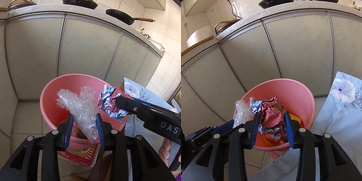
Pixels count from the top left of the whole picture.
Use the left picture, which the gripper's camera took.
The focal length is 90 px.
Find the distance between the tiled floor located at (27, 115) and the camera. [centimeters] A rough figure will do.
About 54 cm
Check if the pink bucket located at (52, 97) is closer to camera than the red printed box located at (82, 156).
Yep
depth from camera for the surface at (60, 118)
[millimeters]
About 304 mm
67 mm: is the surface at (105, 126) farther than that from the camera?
Yep
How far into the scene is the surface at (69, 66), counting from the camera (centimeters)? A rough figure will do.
About 56 cm
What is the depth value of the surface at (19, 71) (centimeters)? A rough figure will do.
About 43 cm
